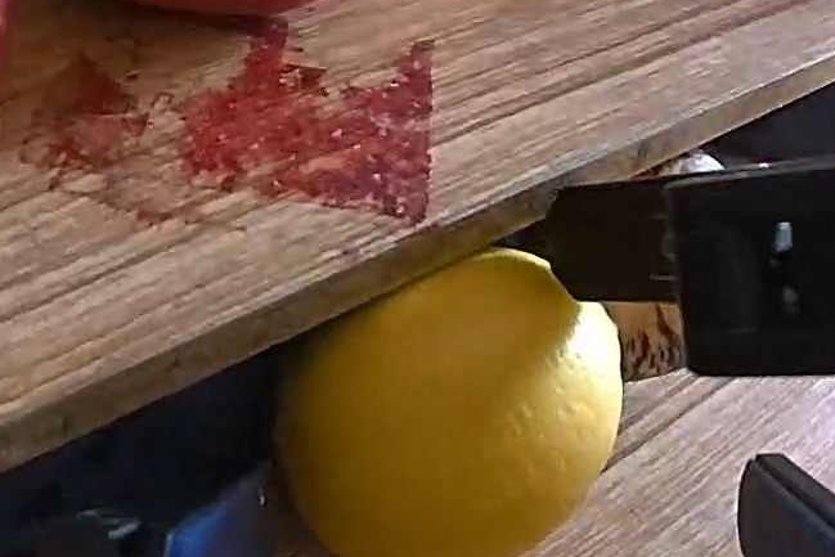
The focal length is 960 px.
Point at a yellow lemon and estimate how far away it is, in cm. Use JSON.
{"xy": [454, 416], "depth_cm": 13.6}
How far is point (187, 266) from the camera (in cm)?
12.4
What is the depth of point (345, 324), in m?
0.14
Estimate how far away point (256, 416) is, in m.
0.16
